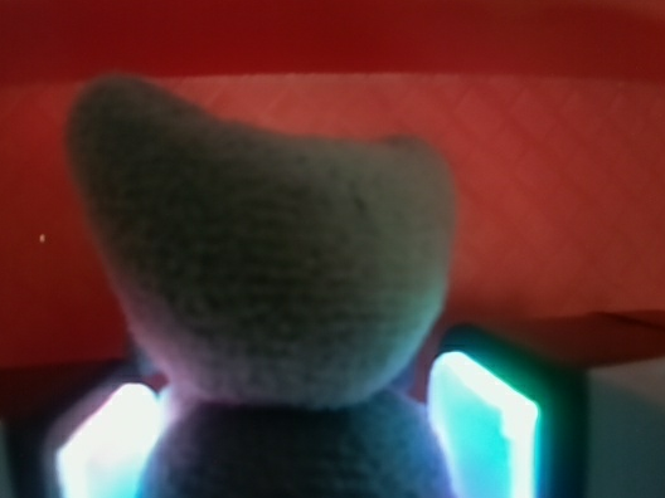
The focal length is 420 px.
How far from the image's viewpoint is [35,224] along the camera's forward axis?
0.230 ft

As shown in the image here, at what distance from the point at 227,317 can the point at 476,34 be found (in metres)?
0.068

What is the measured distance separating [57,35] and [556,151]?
9.8 centimetres

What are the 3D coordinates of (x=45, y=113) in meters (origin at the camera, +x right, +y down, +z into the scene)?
(-0.052, -0.025, 0.069)

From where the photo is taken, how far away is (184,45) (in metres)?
0.070

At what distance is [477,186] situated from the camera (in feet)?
0.279

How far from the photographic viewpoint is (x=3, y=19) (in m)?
0.059

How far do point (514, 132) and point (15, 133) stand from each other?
9.6 cm

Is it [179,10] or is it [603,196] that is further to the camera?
[603,196]

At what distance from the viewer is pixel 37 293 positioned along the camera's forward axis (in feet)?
0.232

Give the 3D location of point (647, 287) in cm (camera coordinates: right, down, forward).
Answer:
(7.1, 0.9, 9.4)

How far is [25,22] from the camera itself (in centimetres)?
6.0

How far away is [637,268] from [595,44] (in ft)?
0.161

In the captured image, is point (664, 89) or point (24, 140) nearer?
point (24, 140)

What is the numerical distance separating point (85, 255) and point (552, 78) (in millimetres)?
99

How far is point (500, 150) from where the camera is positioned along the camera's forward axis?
0.085 m

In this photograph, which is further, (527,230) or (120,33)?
(527,230)

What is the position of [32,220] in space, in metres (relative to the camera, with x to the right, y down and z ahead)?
(-0.055, -0.005, 0.070)

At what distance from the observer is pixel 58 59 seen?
0.066m

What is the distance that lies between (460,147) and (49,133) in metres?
0.078

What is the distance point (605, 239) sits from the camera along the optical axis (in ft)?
0.300
